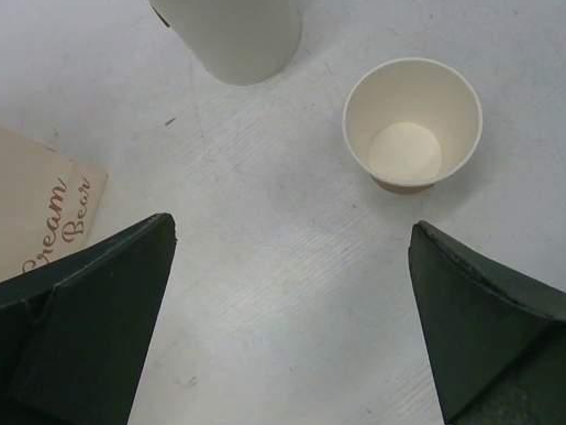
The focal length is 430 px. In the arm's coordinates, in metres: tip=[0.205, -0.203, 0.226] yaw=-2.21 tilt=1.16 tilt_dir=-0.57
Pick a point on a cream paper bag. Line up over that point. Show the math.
Cream paper bag: pixel (26, 200)
Going straight down, the gripper lands at: (344, 267)
Error right in the image ≈ -0.230 m
Error up in the image ≈ 0.043 m
Image right, in the arm's axes = (cos(yaw), sin(yaw)) = (cos(-2.21), sin(-2.21)) = (-0.597, -0.803)
Image up, in the arm's axes = (-sin(yaw), cos(yaw)) = (0.803, -0.597)
Move = error right × image right + error up × image up = -0.230 × (-0.597, -0.803) + 0.043 × (0.803, -0.597) = (0.172, 0.159) m
Goal = tip + move = (0.205, -0.203) + (0.172, 0.159) = (0.377, -0.044) m
Length of the move = √(0.172² + 0.159²) = 0.234 m
Lined up before the move (within 0.02 m)? 0.234 ≥ 0.02, so no
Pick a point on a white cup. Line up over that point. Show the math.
White cup: pixel (412, 115)
Going straight down, the gripper lands at: (344, 267)
Error right in the image ≈ 0.060 m
Error up in the image ≈ 0.123 m
Image right, in the arm's axes = (cos(yaw), sin(yaw)) = (cos(-2.21), sin(-2.21)) = (-0.597, -0.803)
Image up, in the arm's axes = (-sin(yaw), cos(yaw)) = (0.803, -0.597)
Move = error right × image right + error up × image up = 0.060 × (-0.597, -0.803) + 0.123 × (0.803, -0.597) = (0.063, -0.122) m
Goal = tip + move = (0.205, -0.203) + (0.063, -0.122) = (0.268, -0.325) m
Length of the move = √(0.063² + (-0.122)²) = 0.137 m
Lined up before the move (within 0.02 m)? 0.137 ≥ 0.02, so no
